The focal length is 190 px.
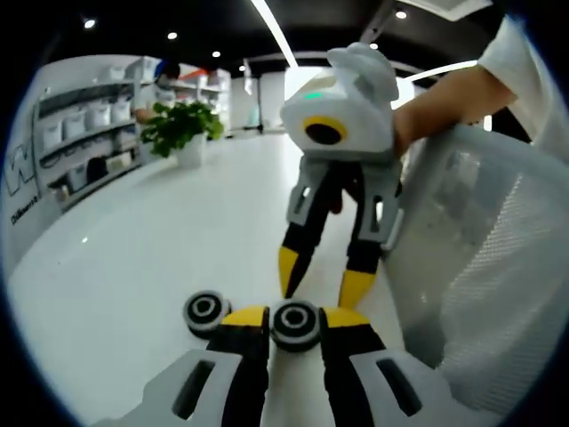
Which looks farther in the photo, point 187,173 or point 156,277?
point 187,173

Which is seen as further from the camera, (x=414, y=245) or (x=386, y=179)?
(x=414, y=245)

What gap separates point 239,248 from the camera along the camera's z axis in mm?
230

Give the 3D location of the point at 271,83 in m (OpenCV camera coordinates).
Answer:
(-0.546, -3.845, 4.361)

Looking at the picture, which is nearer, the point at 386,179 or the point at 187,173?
the point at 386,179

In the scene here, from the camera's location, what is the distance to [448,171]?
0.537ft

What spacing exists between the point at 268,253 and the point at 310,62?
5717 mm

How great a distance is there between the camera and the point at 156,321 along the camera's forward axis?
0.417ft

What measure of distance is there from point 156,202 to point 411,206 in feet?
1.682

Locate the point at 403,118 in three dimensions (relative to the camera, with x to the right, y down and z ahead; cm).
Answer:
(12.2, -10.9, 15.9)

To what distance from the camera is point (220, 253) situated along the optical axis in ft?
0.724

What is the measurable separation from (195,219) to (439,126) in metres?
0.393

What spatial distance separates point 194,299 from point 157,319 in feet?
0.176

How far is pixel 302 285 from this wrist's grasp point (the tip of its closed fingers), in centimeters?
6.5

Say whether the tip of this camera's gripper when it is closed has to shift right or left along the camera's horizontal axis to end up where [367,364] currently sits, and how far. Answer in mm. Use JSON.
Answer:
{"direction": "right", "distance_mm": 24}

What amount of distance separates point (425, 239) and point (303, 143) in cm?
17.4

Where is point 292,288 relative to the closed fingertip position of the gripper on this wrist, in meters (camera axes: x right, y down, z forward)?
(-0.002, 0.003, 0.045)

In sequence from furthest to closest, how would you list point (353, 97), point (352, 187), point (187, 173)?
1. point (187, 173)
2. point (352, 187)
3. point (353, 97)

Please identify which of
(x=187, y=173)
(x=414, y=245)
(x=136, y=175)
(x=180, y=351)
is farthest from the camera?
(x=136, y=175)

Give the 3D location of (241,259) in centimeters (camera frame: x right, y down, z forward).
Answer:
(-5.8, 4.7, 21.3)

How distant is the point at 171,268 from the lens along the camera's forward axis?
194 millimetres

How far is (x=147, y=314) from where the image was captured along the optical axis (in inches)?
5.16

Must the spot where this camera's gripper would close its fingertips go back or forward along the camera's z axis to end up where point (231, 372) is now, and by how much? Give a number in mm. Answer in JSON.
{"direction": "back", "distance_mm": 69}

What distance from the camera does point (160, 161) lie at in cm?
98.2

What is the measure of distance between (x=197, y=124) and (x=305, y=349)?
2.460 ft

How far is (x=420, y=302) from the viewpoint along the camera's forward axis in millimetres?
143

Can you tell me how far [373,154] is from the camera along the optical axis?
0.118 m
